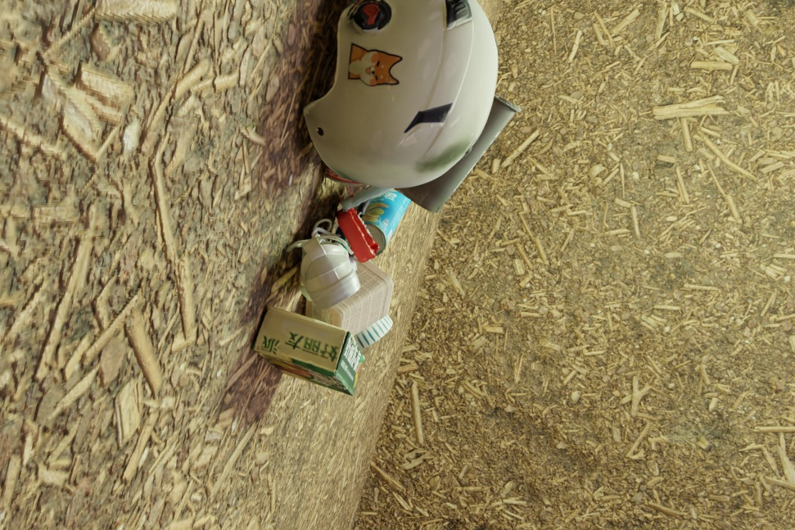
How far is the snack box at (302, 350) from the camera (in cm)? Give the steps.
Edges: (257, 331), (360, 365)
True size parallel to the image plane ≈ 15.0 cm
Size in the image = √((360 − 257)² + (365 − 331)²) = 108 px
Focal length ≈ 750 px
Distance = focal length × true size ÷ size in the image = 750 × 15.0 ÷ 108 = 104.2 cm
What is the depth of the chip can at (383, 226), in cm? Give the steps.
Edges: (407, 197), (377, 252)
True size parallel to the image plane ≈ 11.8 cm
Size in the image = √((407 − 377)² + (252 − 197)²) = 63 px
Distance = focal length × true size ÷ size in the image = 750 × 11.8 ÷ 63 = 140.5 cm
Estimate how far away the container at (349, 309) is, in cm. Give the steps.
Edges: (326, 322), (388, 275)
True size parallel to the image plane ≈ 12.2 cm
Size in the image = √((388 − 326)² + (322 − 275)²) = 78 px
Distance = focal length × true size ÷ size in the image = 750 × 12.2 ÷ 78 = 117.3 cm
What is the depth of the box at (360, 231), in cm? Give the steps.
Edges: (374, 186), (358, 261)
True size parallel to the image plane ≈ 11.1 cm
Size in the image = √((374 − 358)² + (261 − 186)²) = 77 px
Distance = focal length × true size ÷ size in the image = 750 × 11.1 ÷ 77 = 108.1 cm
